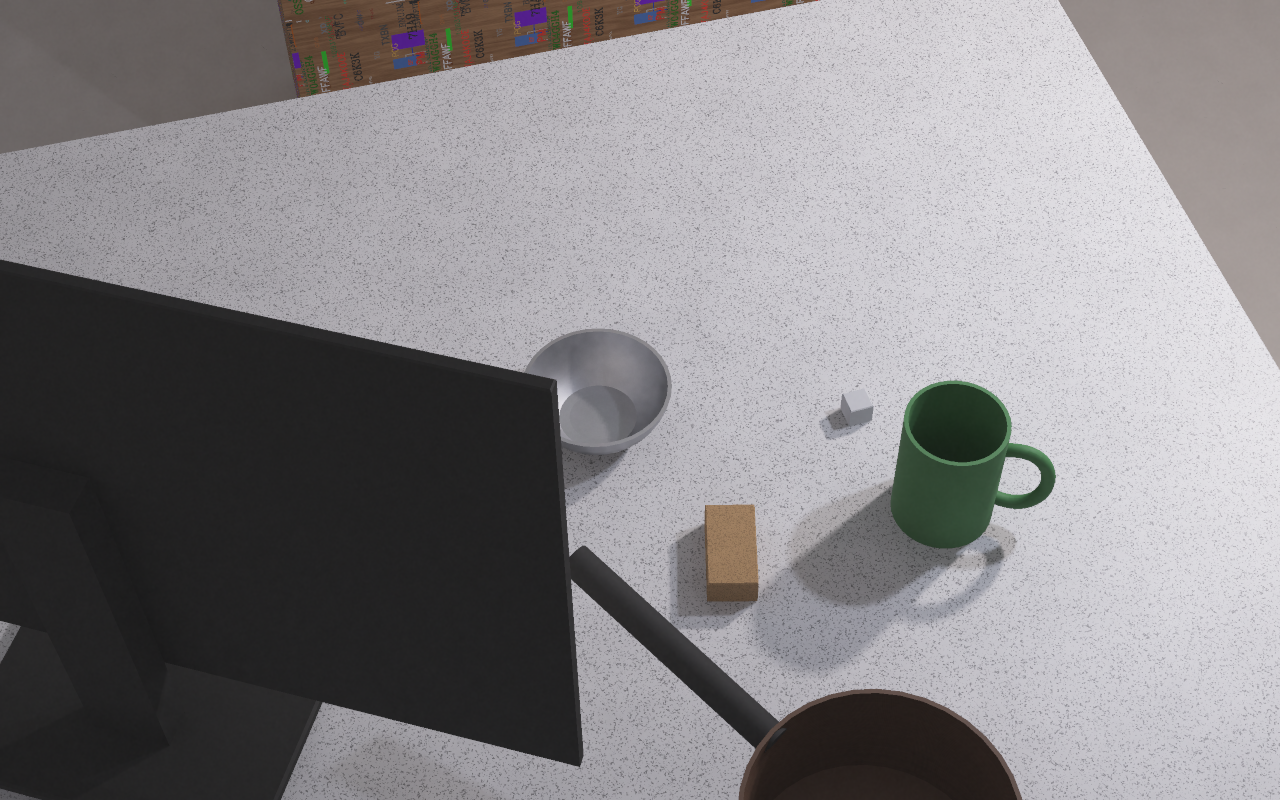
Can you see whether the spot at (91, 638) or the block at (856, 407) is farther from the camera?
block at (856, 407)

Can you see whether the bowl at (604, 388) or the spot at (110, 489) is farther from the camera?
bowl at (604, 388)

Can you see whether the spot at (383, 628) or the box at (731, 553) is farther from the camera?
box at (731, 553)

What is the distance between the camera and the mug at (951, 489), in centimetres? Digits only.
131

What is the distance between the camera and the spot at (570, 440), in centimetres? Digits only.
138

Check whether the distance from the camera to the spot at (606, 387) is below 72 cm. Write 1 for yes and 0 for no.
0

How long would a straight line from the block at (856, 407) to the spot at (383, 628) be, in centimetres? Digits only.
45

